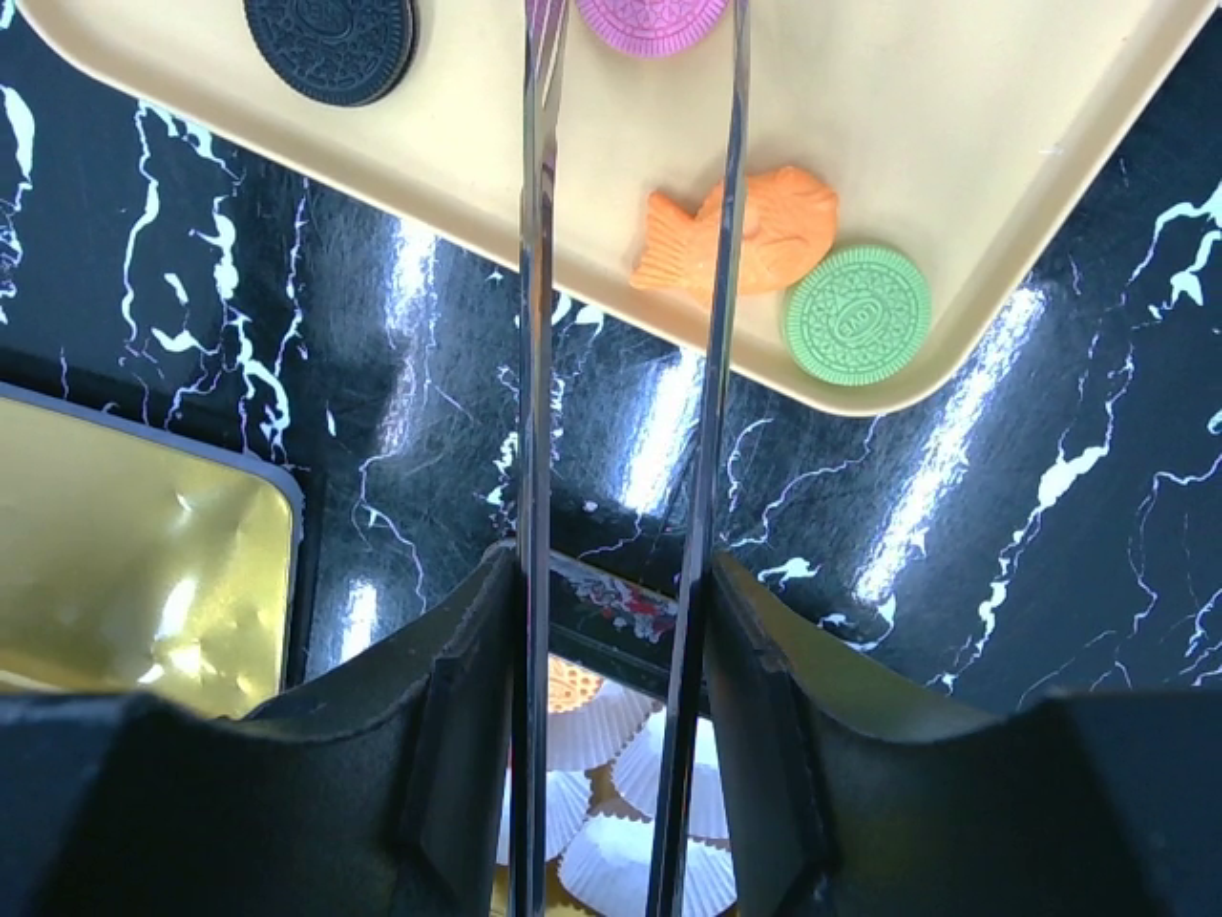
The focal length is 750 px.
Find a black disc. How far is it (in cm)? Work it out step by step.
Location: (331, 41)
Edge pixels: (262, 53), (413, 53)
Size in the image = 413 - 262 = 151 px
True size ≈ 4.4 cm
Distance = focal length * true size / size in the image = 750 * 4.4 / 151 = 21.9 cm
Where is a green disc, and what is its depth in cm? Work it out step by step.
Location: (860, 312)
Edge pixels: (802, 367), (914, 266)
Size in the image = sqrt((914 - 802)^2 + (367 - 266)^2) = 151 px
True size ≈ 4.4 cm
Distance = focal length * true size / size in the image = 750 * 4.4 / 151 = 21.9 cm
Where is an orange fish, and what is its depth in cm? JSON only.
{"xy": [753, 228], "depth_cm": 21.6}
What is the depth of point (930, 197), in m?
0.221
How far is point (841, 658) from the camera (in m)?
0.090
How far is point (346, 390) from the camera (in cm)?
27.3
